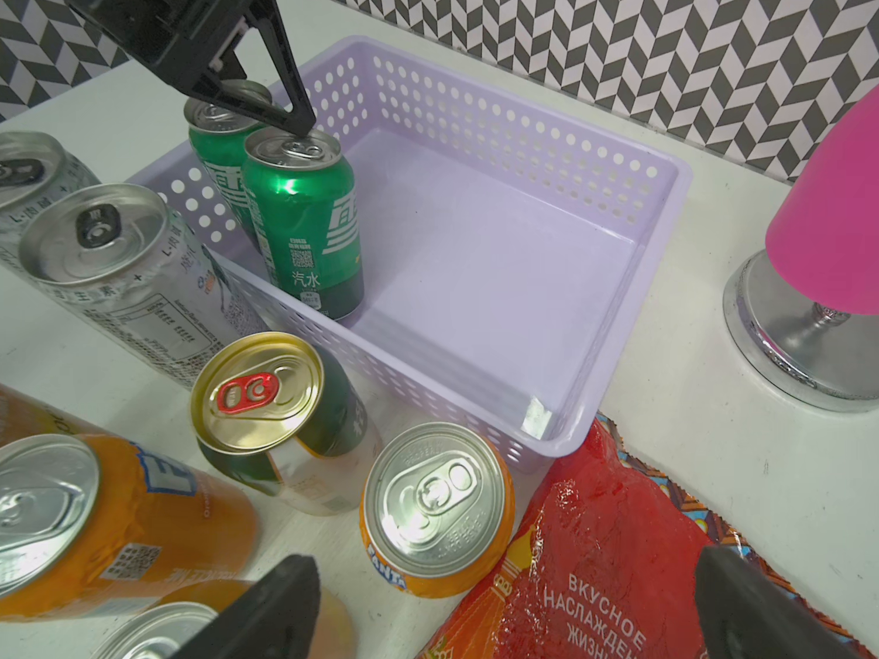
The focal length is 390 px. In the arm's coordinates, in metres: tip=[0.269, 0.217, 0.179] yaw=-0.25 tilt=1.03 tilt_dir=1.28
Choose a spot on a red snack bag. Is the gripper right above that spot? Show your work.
Red snack bag: pixel (583, 603)
Spot straight below the gripper: (480, 577)
Error right in the picture ≈ 0.056 m
Error up in the picture ≈ -0.007 m
Picture right, in the arm's axes = (cos(yaw), sin(yaw)) = (cos(-0.25), sin(-0.25)) = (0.969, -0.247)
Picture up, in the arm's axes = (-sin(yaw), cos(yaw)) = (0.247, 0.969)
Move = error right · picture right + error up · picture up = 0.056 · (0.969, -0.247) + (-0.007) · (0.247, 0.969) = (0.053, -0.021) m
Target = tip + move = (0.269, 0.217) + (0.053, -0.021) = (0.322, 0.196) m
Distance to move = √(0.053² + (-0.021)²) = 0.057 m
Lined up (within 0.02 m)? 0.057 ≥ 0.02, so no
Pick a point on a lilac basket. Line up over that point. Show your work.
Lilac basket: pixel (517, 210)
Spot straight below the gripper: (480, 577)
Error right in the picture ≈ 0.043 m
Error up in the picture ≈ 0.290 m
Picture right, in the arm's axes = (cos(yaw), sin(yaw)) = (cos(-0.25), sin(-0.25)) = (0.969, -0.247)
Picture up, in the arm's axes = (-sin(yaw), cos(yaw)) = (0.247, 0.969)
Move = error right · picture right + error up · picture up = 0.043 · (0.969, -0.247) + 0.290 · (0.247, 0.969) = (0.113, 0.270) m
Target = tip + move = (0.269, 0.217) + (0.113, 0.270) = (0.382, 0.487) m
Distance to move = √(0.113² + 0.270²) = 0.293 m
Lined up before moving (within 0.02 m)? 0.293 ≥ 0.02, so no
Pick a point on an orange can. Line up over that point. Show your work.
Orange can: pixel (76, 525)
Spot straight below the gripper: (480, 577)
Error right in the picture ≈ -0.145 m
Error up in the picture ≈ 0.014 m
Picture right, in the arm's axes = (cos(yaw), sin(yaw)) = (cos(-0.25), sin(-0.25)) = (0.969, -0.247)
Picture up, in the arm's axes = (-sin(yaw), cos(yaw)) = (0.247, 0.969)
Move = error right · picture right + error up · picture up = -0.145 · (0.969, -0.247) + 0.014 · (0.247, 0.969) = (-0.137, 0.049) m
Target = tip + move = (0.269, 0.217) + (-0.137, 0.049) = (0.132, 0.266) m
Distance to move = √((-0.137)² + 0.049²) = 0.145 m
Lined up before moving (within 0.02 m)? 0.145 ≥ 0.02, so no
